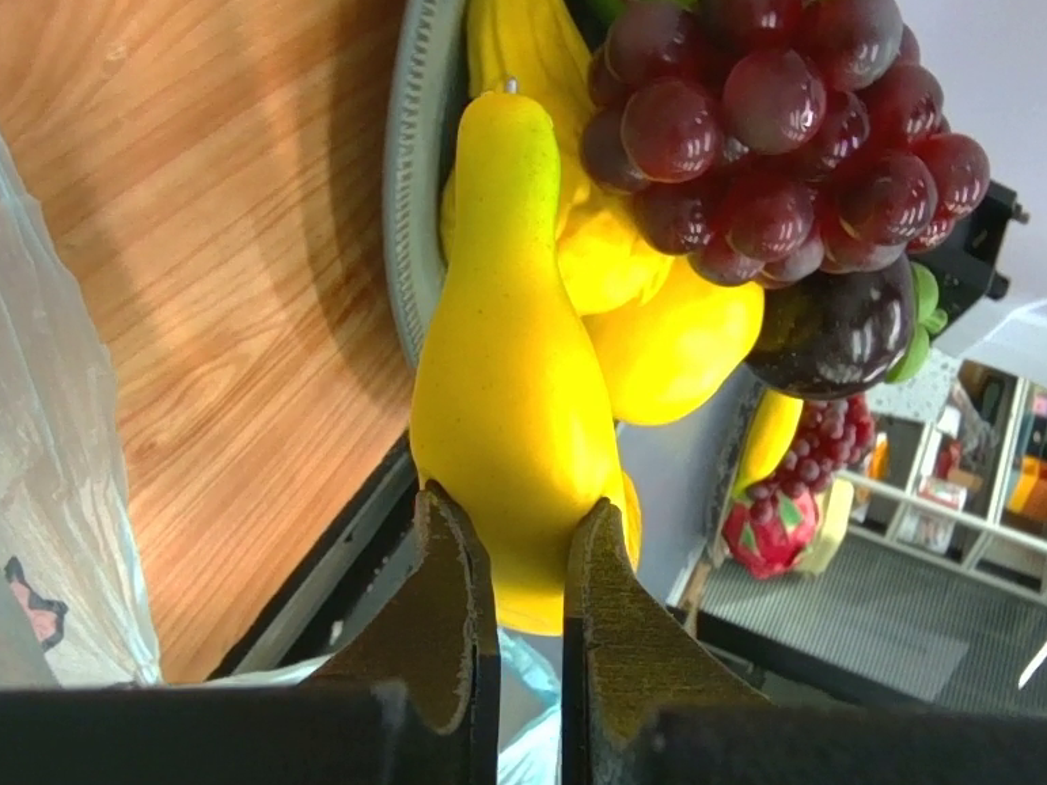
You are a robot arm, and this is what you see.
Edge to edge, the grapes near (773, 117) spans 2.0 cm.
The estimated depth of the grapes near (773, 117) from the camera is 17.0 cm.
